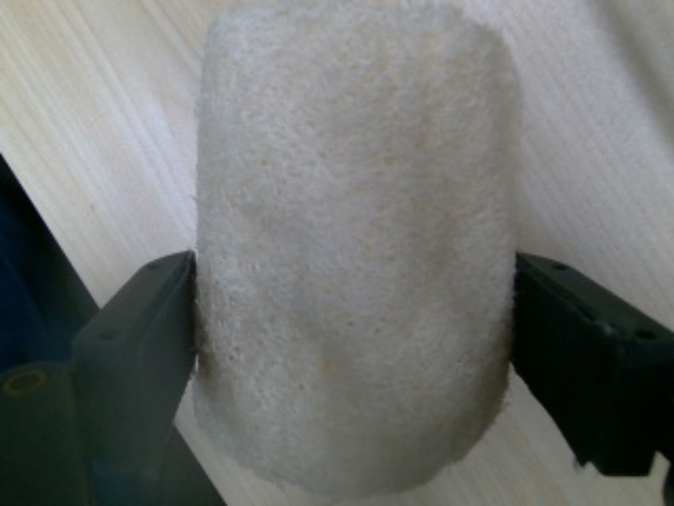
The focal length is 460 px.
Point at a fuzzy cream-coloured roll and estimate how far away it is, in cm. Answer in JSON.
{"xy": [352, 243], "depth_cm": 6.9}
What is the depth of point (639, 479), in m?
0.10
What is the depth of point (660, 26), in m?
0.10
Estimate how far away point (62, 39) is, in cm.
15.1
